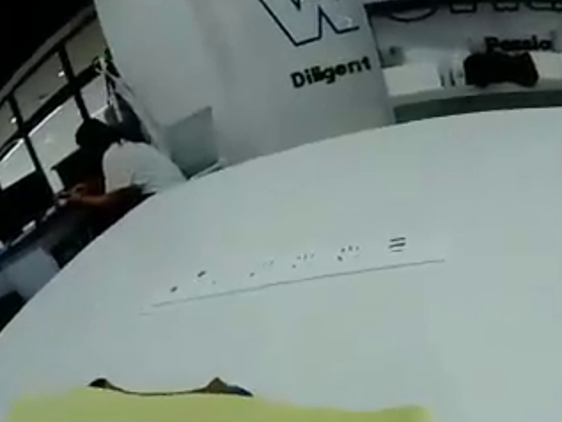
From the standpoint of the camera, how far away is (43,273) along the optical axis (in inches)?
72.38

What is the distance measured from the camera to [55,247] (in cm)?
185.7

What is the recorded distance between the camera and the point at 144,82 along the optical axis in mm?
2311

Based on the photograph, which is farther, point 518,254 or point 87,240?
point 87,240

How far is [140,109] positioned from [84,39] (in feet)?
5.164

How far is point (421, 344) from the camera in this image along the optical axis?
0.190 metres

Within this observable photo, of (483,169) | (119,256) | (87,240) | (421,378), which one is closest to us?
(421,378)

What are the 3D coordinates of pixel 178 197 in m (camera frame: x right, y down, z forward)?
(-0.245, -0.040, 0.878)

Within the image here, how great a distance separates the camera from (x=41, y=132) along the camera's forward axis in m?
3.435

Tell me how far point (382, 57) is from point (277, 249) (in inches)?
77.23

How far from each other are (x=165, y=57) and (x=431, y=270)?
7.925 feet

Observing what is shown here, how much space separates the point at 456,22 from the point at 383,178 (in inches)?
85.50

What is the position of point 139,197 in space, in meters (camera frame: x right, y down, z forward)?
(-0.761, -0.103, 1.931)

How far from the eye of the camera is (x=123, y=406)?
0.720 ft

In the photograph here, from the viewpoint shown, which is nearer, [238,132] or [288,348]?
[288,348]

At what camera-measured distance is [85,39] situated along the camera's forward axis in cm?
298.8

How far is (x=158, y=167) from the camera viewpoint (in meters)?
1.989

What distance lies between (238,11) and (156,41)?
0.563 meters

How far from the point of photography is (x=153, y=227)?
685mm

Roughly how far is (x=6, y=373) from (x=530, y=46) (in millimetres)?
2835

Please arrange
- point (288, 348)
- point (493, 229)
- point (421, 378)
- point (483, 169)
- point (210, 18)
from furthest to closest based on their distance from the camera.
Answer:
point (210, 18) → point (483, 169) → point (493, 229) → point (288, 348) → point (421, 378)

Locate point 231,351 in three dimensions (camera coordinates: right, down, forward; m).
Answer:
(-0.036, 0.097, 0.246)

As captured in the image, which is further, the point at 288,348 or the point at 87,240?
the point at 87,240
